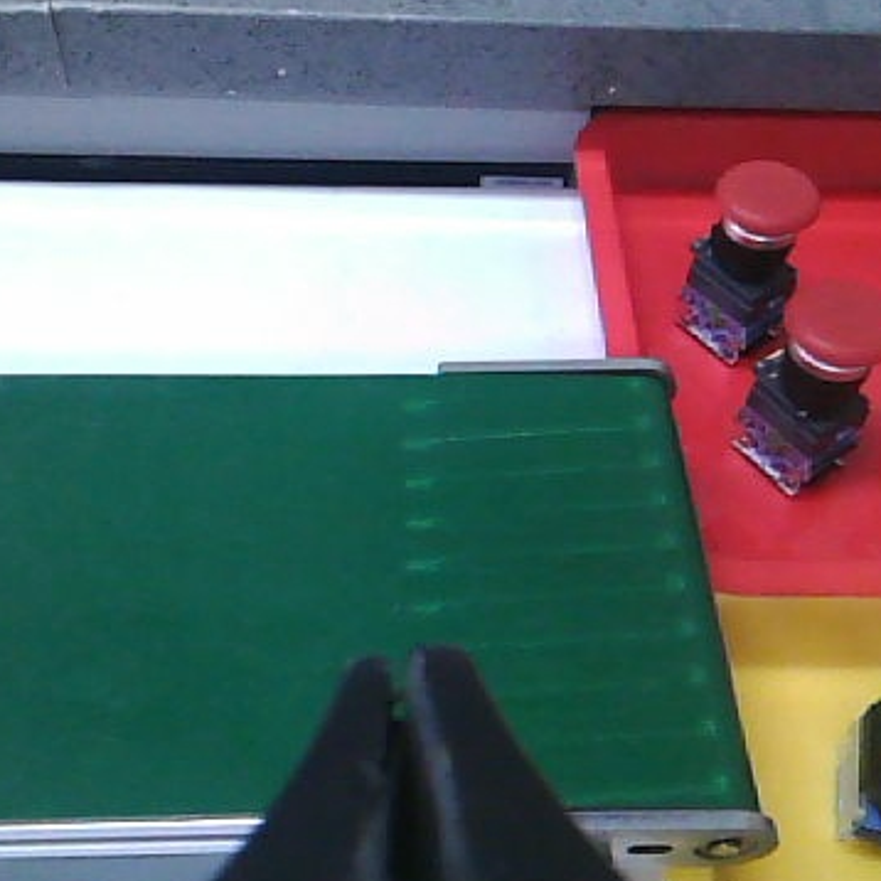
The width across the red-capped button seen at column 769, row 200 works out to 0.037 metres.
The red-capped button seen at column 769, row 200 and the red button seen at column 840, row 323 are 0.063 metres apart.
